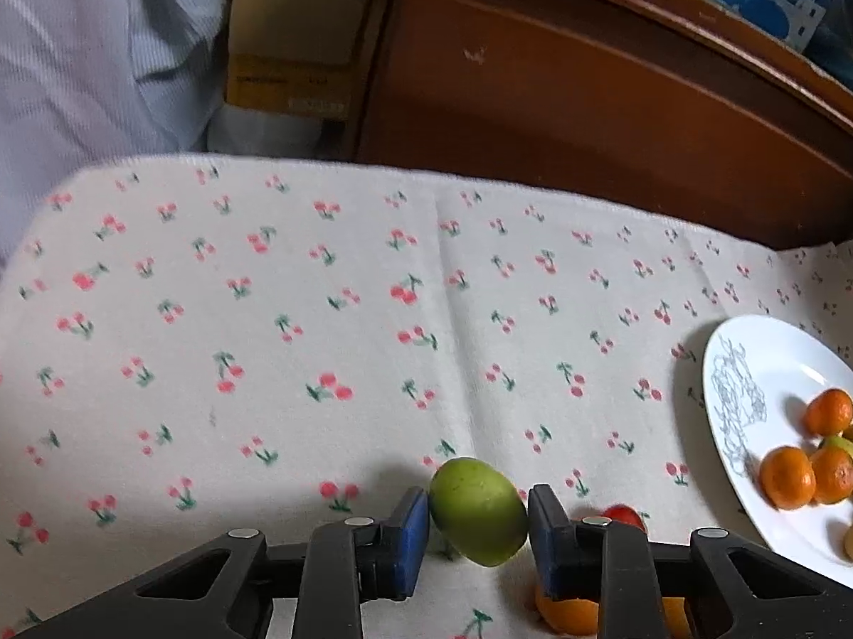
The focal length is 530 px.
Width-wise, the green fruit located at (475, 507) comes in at 3.3 cm.
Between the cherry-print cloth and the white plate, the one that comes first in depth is the cherry-print cloth.
